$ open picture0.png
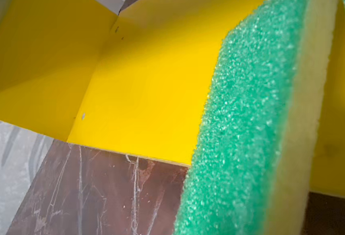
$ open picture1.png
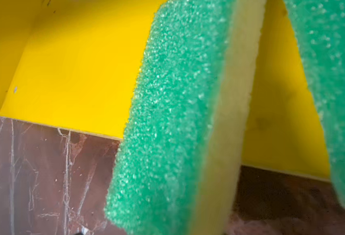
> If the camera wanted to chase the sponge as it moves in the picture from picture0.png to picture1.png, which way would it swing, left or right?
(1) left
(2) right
1
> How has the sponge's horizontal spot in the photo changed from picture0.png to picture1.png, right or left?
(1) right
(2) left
2
